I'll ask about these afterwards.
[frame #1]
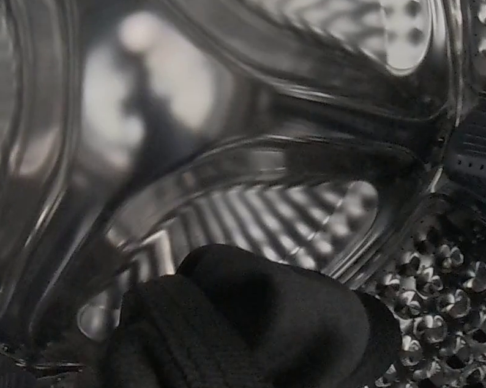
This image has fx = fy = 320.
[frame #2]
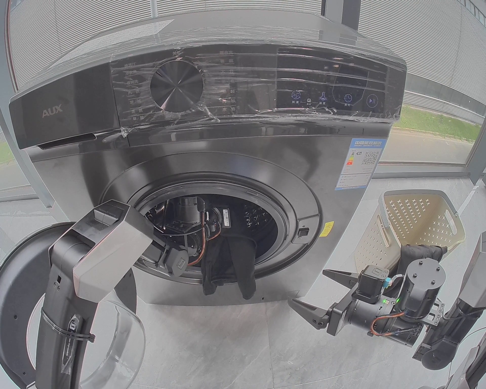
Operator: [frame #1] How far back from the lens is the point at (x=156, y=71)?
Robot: Looks like 6.1 inches.
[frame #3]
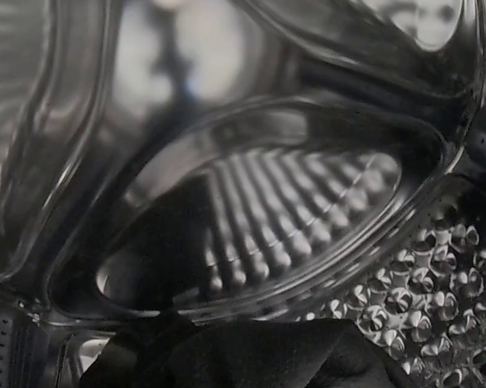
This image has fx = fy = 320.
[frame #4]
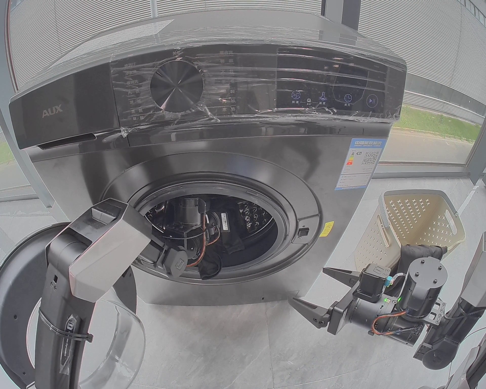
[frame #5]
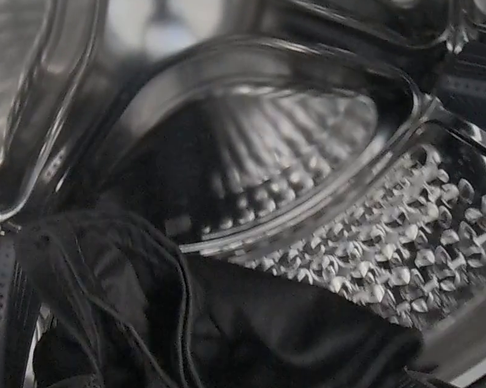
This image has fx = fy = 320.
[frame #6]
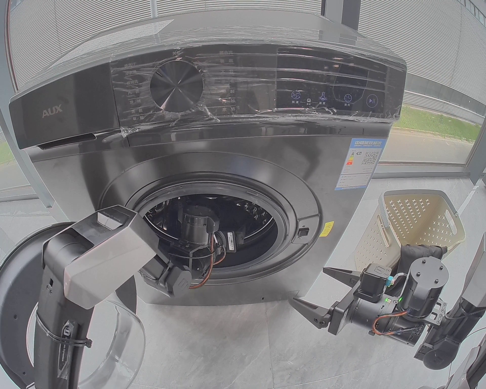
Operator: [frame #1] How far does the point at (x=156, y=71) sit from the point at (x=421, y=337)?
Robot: Roughly 10.6 inches.
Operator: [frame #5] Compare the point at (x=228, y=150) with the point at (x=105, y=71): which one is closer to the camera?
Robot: Going with the point at (x=105, y=71).
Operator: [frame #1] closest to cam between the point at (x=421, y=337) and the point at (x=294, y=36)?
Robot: The point at (x=294, y=36).
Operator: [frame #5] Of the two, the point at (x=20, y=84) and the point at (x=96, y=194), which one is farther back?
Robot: The more distant is the point at (x=96, y=194).
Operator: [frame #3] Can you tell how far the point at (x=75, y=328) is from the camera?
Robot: 10.0 inches or so.
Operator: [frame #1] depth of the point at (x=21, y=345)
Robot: I'd say 8.3 inches.
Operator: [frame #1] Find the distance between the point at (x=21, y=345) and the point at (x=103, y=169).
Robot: Approximately 6.9 inches.
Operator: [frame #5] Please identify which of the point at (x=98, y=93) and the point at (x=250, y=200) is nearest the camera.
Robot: The point at (x=98, y=93), I think.
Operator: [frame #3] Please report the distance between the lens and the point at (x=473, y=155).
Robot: 8.8 inches or so.
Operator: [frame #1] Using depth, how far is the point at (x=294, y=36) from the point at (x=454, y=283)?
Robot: Around 8.7 inches, point to point.
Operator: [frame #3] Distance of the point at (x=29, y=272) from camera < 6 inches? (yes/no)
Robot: No
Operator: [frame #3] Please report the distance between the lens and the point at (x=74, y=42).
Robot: Approximately 5.8 inches.
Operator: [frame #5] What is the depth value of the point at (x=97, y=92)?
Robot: Estimated at 8.0 inches.
